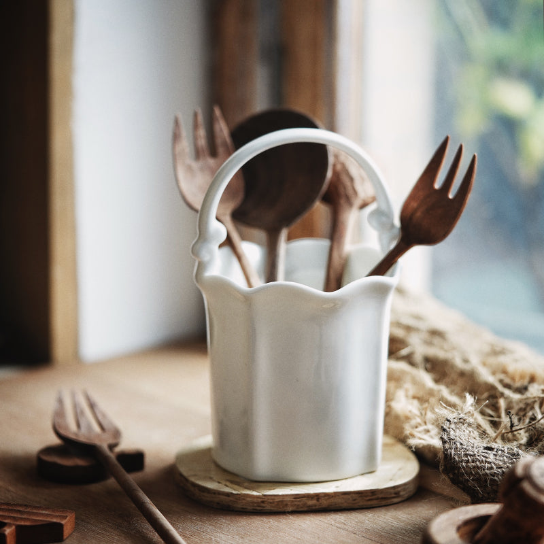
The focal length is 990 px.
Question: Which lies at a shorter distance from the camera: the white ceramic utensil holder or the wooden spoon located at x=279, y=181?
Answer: The white ceramic utensil holder.

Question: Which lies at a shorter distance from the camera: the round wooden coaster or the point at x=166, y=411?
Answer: The round wooden coaster.

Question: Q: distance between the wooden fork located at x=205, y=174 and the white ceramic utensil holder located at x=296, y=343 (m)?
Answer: 0.114 meters.

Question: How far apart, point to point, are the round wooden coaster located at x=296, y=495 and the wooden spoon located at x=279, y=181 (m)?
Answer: 0.171 meters.

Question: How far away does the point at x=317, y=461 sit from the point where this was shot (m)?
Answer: 0.462 meters.

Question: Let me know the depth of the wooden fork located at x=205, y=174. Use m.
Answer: 0.513 meters.

